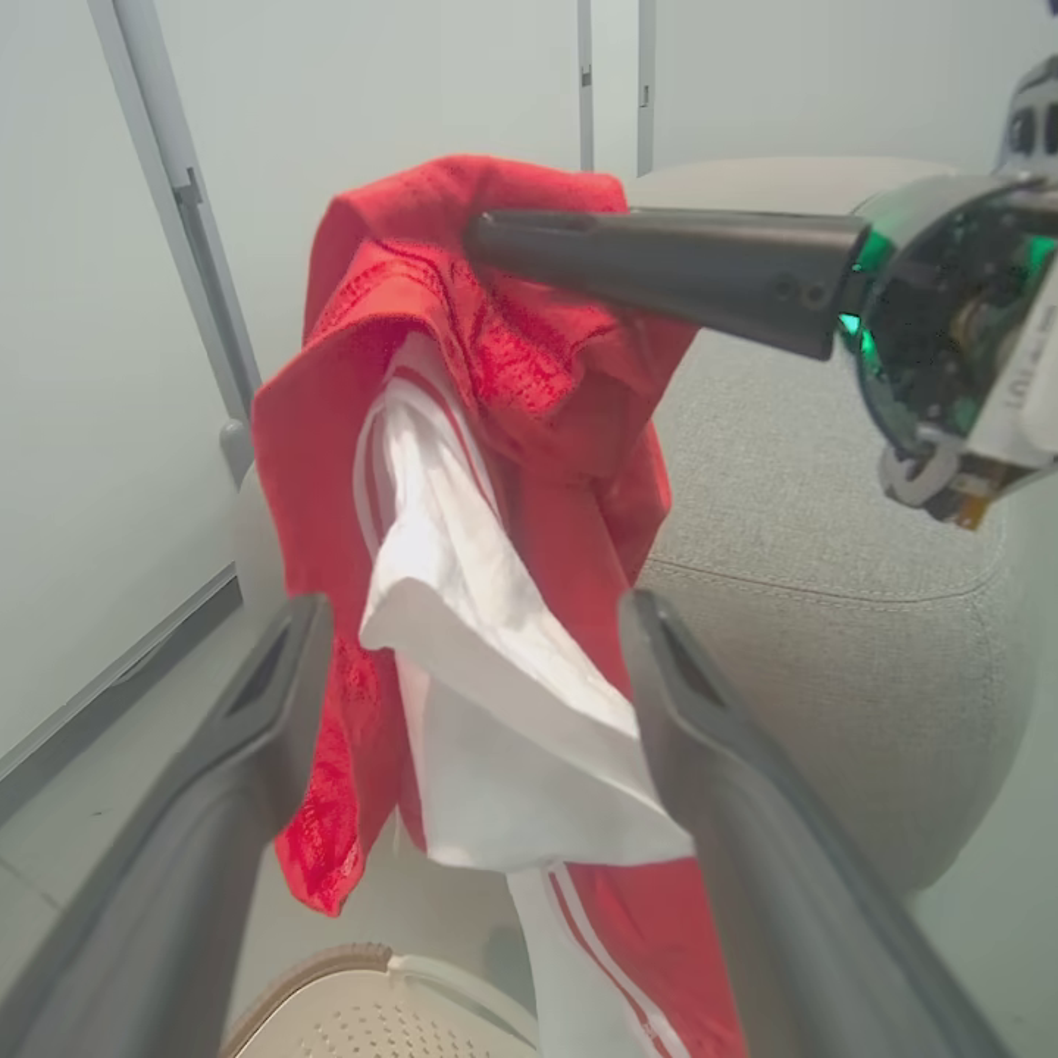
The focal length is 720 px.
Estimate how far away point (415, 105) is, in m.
1.019
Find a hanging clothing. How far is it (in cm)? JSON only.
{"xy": [503, 369], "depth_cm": 16.1}
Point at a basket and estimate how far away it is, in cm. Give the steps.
Location: (348, 1014)
Endpoints: (259, 1000), (513, 1000)
Apparent span = 513 - 259 = 254 px
True span: about 15.2 cm
Distance from the camera = focal length * true span / apparent span = 720 * 15.2 / 254 = 43.1 cm
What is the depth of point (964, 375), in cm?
12.1
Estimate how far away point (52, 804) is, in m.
0.738
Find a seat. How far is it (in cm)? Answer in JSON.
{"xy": [829, 545], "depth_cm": 38.7}
